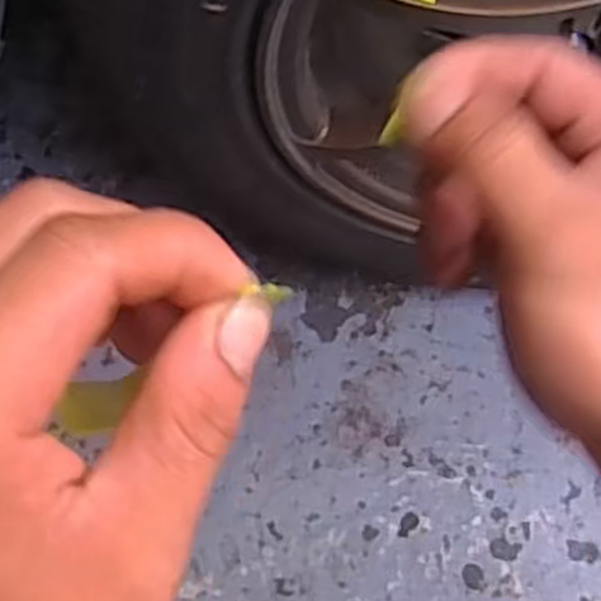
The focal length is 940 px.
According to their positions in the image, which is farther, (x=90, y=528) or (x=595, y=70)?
(x=595, y=70)

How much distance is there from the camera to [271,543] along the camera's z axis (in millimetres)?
651

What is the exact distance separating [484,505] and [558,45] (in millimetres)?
457

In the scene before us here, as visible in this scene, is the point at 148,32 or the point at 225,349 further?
the point at 148,32

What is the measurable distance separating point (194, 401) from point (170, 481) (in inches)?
0.63

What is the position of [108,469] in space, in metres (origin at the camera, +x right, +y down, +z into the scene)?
(-0.038, 0.033, 0.189)

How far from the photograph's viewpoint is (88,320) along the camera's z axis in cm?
17.5

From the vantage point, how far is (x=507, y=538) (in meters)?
0.66

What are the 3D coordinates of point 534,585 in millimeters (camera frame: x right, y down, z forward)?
(155, 186, 646)

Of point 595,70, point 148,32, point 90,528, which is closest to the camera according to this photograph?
point 90,528

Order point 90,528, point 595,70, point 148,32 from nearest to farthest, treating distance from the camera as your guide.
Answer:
point 90,528, point 595,70, point 148,32

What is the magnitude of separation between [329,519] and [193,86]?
339 mm

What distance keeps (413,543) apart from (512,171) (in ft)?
1.51

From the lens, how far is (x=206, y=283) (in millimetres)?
194

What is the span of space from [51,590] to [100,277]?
5.6cm

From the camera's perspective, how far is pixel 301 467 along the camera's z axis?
671 millimetres

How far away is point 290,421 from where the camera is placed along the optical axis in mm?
682

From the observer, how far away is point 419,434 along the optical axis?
26.81 inches

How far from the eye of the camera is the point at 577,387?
246mm

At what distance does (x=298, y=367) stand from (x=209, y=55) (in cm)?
32.4

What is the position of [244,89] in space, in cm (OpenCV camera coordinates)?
(-2.8, -10.4, 45.2)

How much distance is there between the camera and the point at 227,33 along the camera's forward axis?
1.335 feet
